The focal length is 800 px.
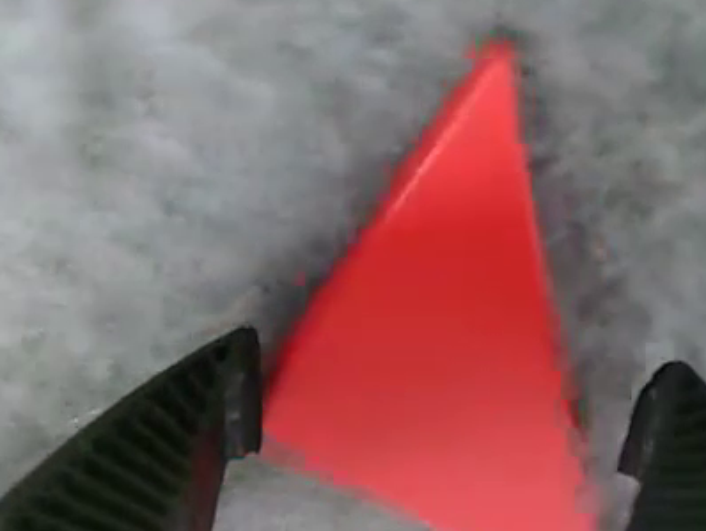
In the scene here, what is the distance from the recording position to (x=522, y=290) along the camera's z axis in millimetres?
117

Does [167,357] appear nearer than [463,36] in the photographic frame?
No

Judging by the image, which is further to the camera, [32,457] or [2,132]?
[32,457]

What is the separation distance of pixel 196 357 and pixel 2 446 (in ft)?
0.184

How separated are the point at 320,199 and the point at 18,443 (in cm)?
7.5

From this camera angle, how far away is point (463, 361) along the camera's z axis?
0.402 ft

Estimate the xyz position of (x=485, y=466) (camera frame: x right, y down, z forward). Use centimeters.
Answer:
(2.1, 3.2, 13.2)

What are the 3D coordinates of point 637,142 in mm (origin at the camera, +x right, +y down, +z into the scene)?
(39, -17, 114)

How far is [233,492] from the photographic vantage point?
0.509 feet

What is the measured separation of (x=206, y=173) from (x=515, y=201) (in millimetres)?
45

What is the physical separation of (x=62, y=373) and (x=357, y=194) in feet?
0.201

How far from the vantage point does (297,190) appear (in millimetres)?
119

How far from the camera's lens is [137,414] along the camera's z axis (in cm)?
10.3

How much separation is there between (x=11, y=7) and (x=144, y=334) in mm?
56

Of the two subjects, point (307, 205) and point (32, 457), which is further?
point (32, 457)

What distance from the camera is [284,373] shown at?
0.413ft

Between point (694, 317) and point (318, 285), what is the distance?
0.191 feet

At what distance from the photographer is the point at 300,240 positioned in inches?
4.87

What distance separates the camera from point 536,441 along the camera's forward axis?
129 millimetres

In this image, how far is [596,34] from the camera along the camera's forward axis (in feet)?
0.345

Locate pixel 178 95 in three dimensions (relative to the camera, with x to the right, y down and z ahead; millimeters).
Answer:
(-25, -24, 111)
